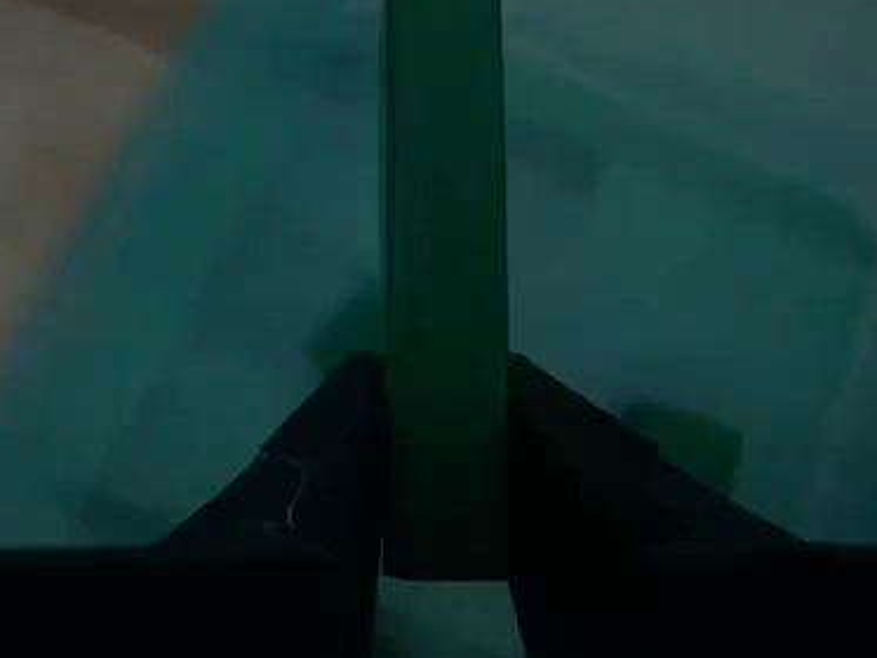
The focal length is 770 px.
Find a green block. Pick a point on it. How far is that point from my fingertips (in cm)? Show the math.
Where the fingertips would meet: pixel (439, 379), depth ≈ 10.9 cm
Green block: pixel (443, 55), depth ≈ 8.7 cm
Forward = object depth - fingertip depth = 8.7 - 10.9 = -2.2 cm
Right of the fingertips ≈ -0.2 cm
Down from the fingertips ≈ -4.1 cm
Distance = √(forward² + right² + down²) = √((-2.2)² + (-0.2)² + (-4.1)²) = 4.7 cm
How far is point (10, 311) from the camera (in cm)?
20.0
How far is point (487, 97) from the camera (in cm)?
8.6
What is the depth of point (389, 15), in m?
0.089
